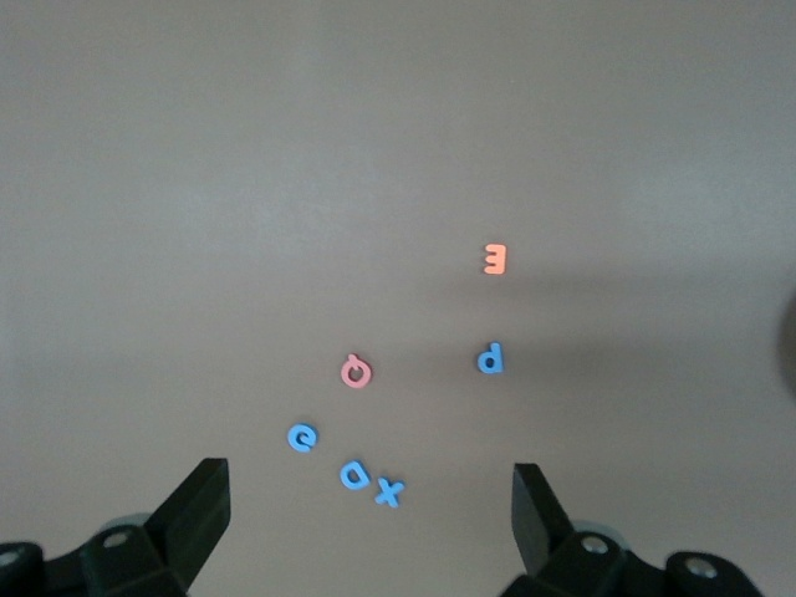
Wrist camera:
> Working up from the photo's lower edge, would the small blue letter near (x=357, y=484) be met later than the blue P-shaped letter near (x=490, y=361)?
no
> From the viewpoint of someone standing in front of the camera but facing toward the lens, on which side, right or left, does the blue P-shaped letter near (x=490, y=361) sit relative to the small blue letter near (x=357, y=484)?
left
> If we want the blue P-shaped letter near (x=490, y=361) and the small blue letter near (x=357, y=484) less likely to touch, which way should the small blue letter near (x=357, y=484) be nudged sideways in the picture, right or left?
left
